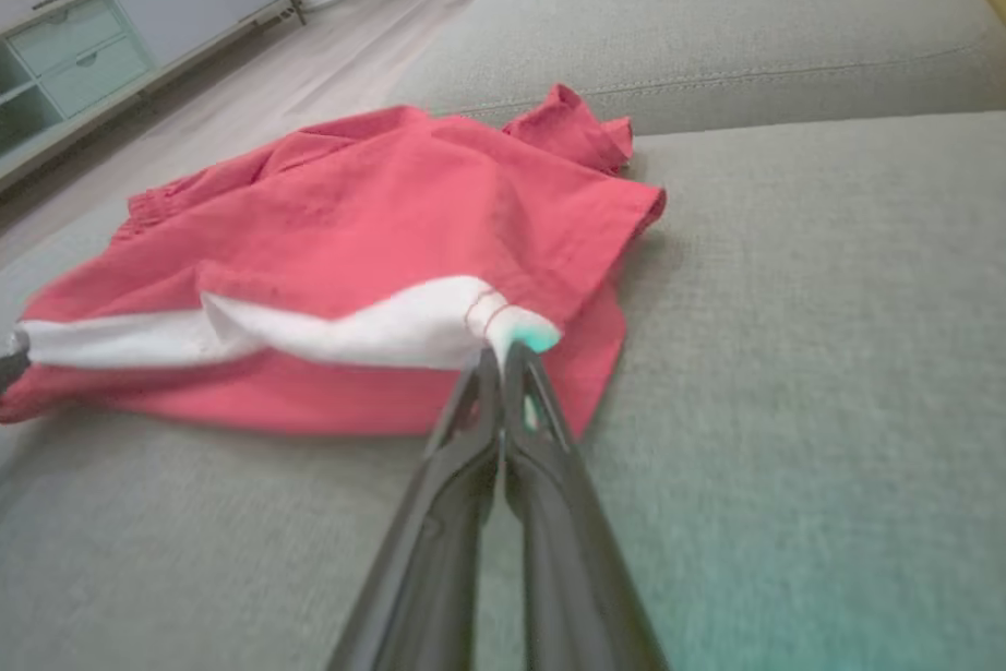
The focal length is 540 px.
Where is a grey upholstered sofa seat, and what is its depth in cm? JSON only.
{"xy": [726, 7], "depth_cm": 43.6}
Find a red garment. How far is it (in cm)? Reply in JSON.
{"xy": [395, 198], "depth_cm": 19.6}
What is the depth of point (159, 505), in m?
0.179
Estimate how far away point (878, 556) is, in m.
0.111
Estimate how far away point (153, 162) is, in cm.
180.7
